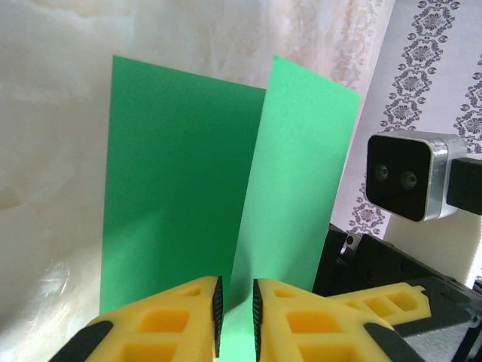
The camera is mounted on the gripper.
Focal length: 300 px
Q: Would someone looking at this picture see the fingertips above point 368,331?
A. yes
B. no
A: A
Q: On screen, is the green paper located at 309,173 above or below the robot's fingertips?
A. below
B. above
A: B
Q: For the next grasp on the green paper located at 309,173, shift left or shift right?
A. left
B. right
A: B
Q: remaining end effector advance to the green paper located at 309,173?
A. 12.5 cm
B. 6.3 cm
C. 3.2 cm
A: C
